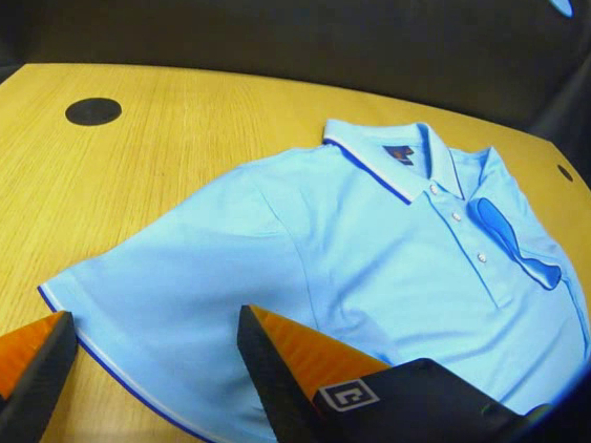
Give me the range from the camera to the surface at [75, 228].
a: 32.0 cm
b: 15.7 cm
b
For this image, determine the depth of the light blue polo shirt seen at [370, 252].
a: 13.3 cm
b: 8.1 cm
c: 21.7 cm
c
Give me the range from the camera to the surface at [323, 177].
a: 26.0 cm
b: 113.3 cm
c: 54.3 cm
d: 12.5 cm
a
